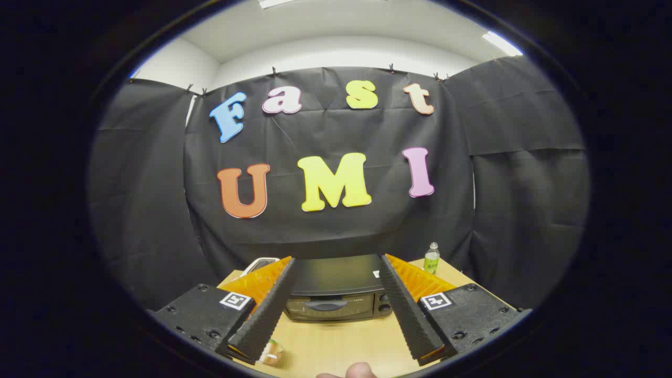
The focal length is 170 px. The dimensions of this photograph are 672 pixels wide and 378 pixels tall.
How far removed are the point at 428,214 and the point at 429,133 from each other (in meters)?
0.57

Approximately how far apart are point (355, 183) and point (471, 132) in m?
0.94

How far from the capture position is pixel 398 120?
901 millimetres

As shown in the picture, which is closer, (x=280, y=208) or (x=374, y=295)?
(x=374, y=295)

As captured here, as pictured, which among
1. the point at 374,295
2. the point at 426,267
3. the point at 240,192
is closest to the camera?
the point at 374,295

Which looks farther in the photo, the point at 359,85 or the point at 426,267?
the point at 359,85

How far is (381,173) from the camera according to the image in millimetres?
861

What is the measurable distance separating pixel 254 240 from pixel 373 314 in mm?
676

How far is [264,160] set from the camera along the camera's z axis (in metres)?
0.81

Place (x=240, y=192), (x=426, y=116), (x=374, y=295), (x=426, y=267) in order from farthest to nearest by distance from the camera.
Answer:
(x=426, y=116) → (x=240, y=192) → (x=426, y=267) → (x=374, y=295)

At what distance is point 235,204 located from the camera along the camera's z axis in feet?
2.50

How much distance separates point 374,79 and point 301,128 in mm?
681

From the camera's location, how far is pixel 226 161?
774 mm

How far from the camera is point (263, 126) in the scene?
81.6 cm

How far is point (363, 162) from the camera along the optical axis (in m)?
0.86

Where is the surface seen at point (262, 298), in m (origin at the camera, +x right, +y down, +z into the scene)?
(-0.044, 0.073, 0.071)

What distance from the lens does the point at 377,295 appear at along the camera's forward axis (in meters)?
0.35

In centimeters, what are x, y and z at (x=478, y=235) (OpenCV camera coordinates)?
(100.1, 37.1, 81.7)

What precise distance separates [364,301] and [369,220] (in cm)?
50.7

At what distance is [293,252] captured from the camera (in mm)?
777

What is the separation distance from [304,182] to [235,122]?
0.60 metres

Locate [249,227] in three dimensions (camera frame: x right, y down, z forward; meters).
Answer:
(-0.443, 0.223, 0.763)

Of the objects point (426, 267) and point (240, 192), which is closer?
point (426, 267)
